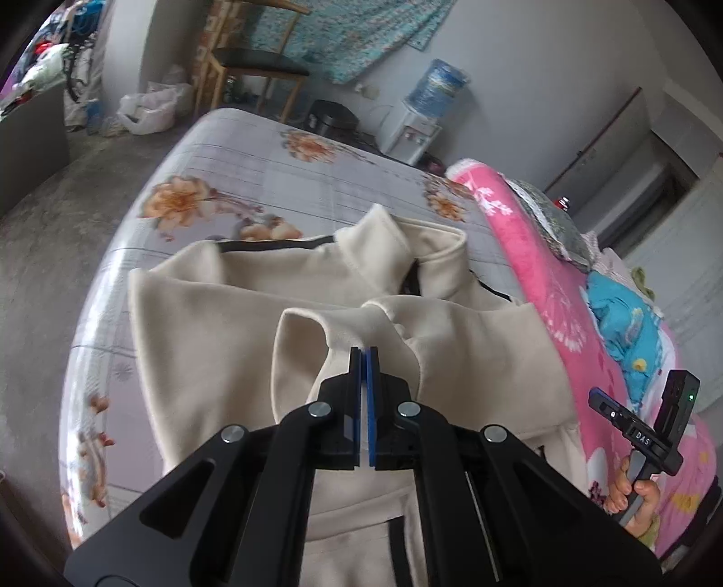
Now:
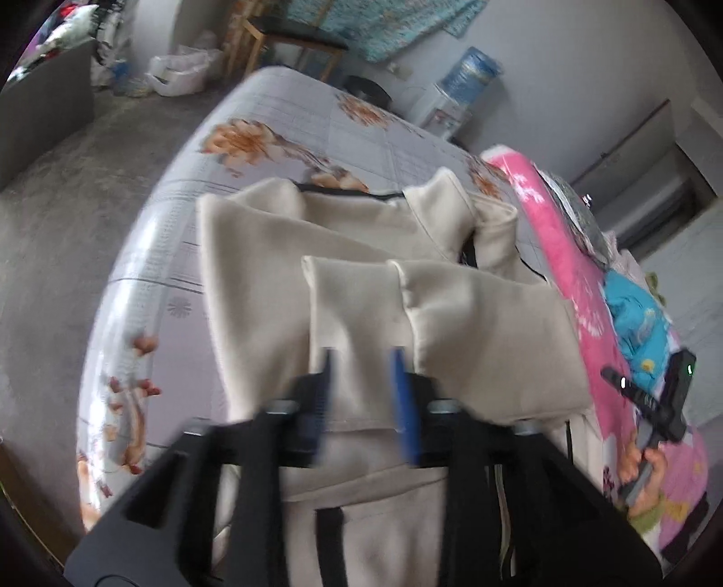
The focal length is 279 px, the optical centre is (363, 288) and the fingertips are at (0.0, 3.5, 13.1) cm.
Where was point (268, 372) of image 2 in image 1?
[189, 430]
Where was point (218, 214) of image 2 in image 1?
[143, 289]
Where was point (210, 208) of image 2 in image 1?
[137, 283]
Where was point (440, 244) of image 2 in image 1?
[375, 285]
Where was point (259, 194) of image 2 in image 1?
[181, 262]
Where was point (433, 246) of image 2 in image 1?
[367, 288]
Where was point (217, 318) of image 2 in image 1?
[147, 384]
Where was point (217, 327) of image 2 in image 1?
[148, 391]
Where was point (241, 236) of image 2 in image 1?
[164, 307]
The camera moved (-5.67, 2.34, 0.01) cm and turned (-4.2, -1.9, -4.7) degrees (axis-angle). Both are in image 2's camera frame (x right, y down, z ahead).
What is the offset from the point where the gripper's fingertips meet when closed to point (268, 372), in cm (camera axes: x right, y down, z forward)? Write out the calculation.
Match in image 1: (189, 430)
Lens distortion: too large to triangulate
Depth by eye ≈ 13.7 cm
Right of the camera ≈ -5.0 cm
Down from the camera ≈ 4.5 cm
Offset = (right, down, depth) - fingertips = (-5.0, 4.5, 13.7) - (0.0, 3.5, 13.1) = (-5.0, 1.0, 0.6) cm
Would closing now pinch that exact spot? maybe
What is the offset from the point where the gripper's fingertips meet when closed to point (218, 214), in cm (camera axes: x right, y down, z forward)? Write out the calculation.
Match in image 1: (143, 289)
Lens distortion: too large to triangulate
Depth by eye ≈ 15.5 cm
Right of the camera ≈ -9.2 cm
Down from the camera ≈ -4.6 cm
Offset = (right, down, depth) - fingertips = (-9.2, -4.6, 15.5) - (0.0, 3.5, 13.1) = (-9.2, -8.1, 2.4) cm
Would closing now pinch that exact spot? no
